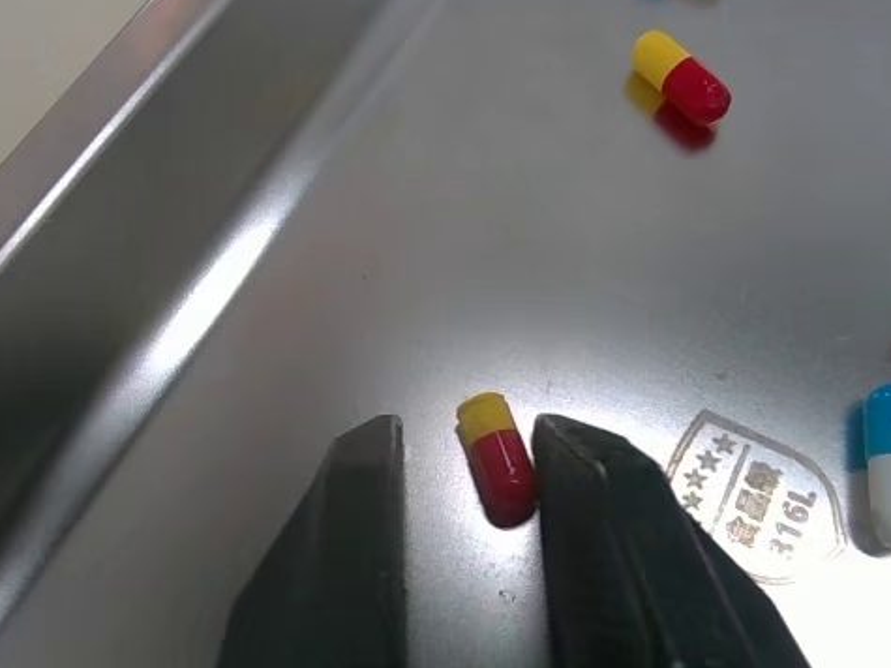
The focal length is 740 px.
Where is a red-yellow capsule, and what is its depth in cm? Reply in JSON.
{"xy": [498, 460], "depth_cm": 9.8}
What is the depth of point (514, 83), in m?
0.13
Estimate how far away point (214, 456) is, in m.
0.10
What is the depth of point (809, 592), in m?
0.10
